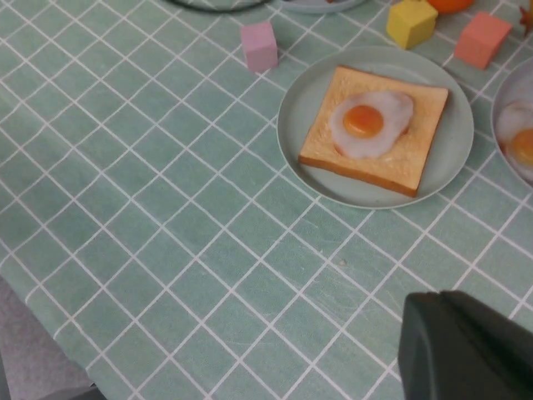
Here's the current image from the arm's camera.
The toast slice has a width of 112 millimeters.
